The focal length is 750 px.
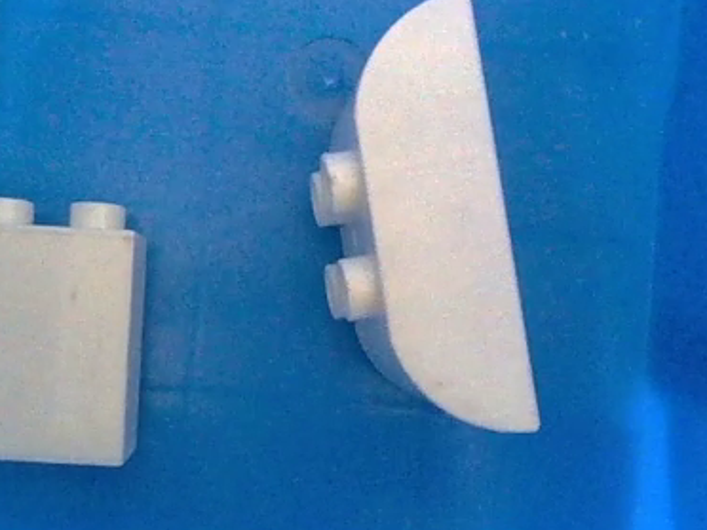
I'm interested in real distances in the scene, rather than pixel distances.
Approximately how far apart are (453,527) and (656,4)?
0.103 metres

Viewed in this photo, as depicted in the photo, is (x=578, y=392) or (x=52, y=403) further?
(x=578, y=392)

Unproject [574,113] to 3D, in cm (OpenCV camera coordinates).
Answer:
(4.0, -2.8, 14.4)

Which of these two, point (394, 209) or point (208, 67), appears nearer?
point (394, 209)

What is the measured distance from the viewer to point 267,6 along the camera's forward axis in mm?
136

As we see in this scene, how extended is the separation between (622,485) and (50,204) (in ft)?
0.382

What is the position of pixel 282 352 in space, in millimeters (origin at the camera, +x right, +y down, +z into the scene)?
(-13, 16, 135)

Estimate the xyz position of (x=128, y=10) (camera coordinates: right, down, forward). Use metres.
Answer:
(-0.041, -0.046, 0.132)

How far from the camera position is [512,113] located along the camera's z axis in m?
0.142

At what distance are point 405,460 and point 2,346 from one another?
0.073 m

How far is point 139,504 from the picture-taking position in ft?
0.427

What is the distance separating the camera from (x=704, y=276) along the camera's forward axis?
135mm

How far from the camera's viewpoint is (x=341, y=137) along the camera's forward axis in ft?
0.393

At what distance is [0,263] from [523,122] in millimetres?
95

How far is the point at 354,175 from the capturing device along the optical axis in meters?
0.109

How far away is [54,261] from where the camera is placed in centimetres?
11.4

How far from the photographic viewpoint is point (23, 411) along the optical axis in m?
0.111

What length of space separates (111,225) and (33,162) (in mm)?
22

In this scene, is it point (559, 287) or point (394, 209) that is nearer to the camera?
point (394, 209)

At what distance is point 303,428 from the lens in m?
0.135

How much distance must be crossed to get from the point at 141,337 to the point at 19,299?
0.078ft
